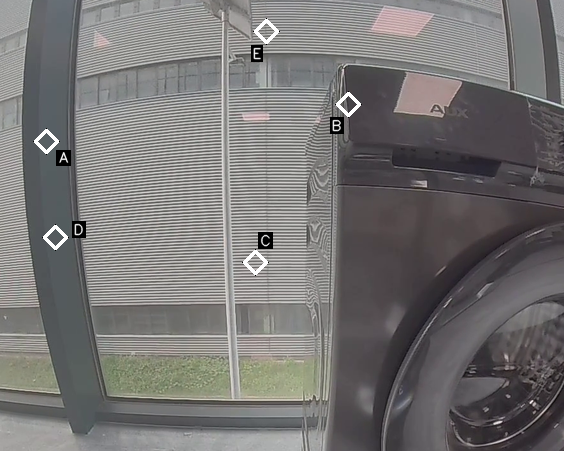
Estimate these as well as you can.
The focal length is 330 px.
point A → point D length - 0.280 m
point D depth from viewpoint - 0.862 m
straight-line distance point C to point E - 0.684 m
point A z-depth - 0.842 m
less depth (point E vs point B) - point B
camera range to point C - 0.978 m
